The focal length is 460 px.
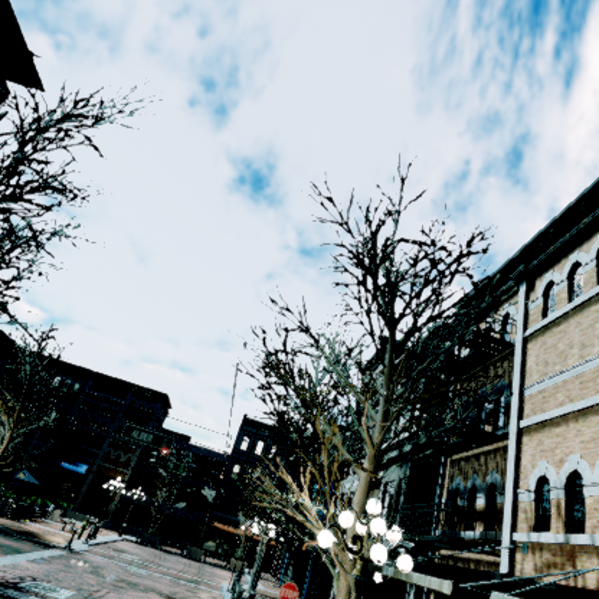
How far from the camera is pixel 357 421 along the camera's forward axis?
9817mm

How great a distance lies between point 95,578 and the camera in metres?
17.8

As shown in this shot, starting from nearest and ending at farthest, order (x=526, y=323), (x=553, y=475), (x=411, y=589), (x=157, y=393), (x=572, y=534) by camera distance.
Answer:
(x=572, y=534) → (x=553, y=475) → (x=526, y=323) → (x=411, y=589) → (x=157, y=393)

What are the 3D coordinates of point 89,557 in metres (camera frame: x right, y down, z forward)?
(-9.83, 12.25, 22.36)

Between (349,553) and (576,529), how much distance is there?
456cm

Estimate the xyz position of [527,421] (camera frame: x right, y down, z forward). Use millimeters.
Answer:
(5431, 2885, 10606)

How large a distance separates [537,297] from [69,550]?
77.7 ft

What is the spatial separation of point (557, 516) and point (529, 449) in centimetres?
179

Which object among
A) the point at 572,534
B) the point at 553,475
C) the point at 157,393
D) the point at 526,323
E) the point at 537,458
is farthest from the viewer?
the point at 157,393

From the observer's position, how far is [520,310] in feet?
41.1

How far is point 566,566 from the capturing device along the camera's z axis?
26.6ft

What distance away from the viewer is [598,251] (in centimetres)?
1022

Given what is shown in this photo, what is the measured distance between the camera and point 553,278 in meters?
11.7

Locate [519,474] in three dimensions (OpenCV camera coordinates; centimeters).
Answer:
(511, 405, 1037)

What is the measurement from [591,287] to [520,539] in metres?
5.70

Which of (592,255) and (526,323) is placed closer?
(592,255)

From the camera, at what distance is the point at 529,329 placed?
11.9 metres

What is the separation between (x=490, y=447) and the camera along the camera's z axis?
1204cm

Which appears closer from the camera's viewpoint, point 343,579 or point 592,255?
point 343,579

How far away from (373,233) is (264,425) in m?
43.9

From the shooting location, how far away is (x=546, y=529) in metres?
9.17

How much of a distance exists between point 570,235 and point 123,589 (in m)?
18.9

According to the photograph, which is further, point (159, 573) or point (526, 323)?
point (159, 573)
